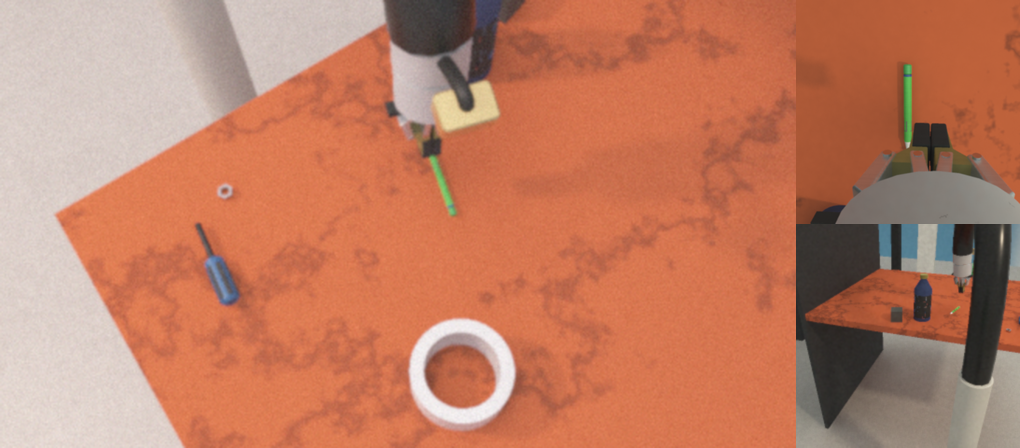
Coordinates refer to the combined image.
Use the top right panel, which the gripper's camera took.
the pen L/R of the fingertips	Left
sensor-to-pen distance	0.230 m
